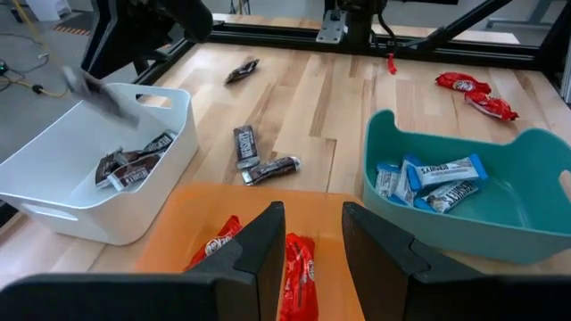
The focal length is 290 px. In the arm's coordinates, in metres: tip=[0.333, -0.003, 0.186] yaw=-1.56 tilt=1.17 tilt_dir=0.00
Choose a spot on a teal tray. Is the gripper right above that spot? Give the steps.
Teal tray: pixel (522, 235)
Where the gripper would land: below the image
Error right in the image ≈ 0.182 m
Error up in the image ≈ 0.063 m
Image right, in the arm's axes = (cos(yaw), sin(yaw)) = (cos(-1.56), sin(-1.56)) = (0.011, -1.000)
Image up, in the arm's axes = (-sin(yaw), cos(yaw)) = (1.000, 0.011)
Move = error right · image right + error up · image up = 0.182 · (0.011, -1.000) + 0.063 · (1.000, 0.011) = (0.065, -0.181) m
Target = tip + move = (0.333, -0.003) + (0.065, -0.181) = (0.398, -0.184) m
Length of the move = √(0.065² + (-0.181)²) = 0.192 m
Lined up (within 0.02 m)? 0.192 ≥ 0.02, so no
